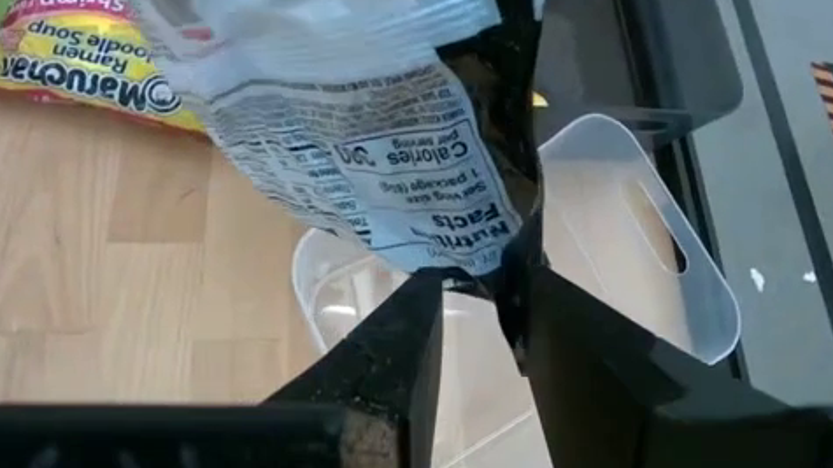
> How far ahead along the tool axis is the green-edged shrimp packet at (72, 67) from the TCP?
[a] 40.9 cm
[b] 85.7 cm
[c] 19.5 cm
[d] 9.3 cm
[c] 19.5 cm
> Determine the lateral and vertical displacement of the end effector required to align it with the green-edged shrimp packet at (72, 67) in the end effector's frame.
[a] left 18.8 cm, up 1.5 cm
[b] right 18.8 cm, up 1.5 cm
[a] left 18.8 cm, up 1.5 cm
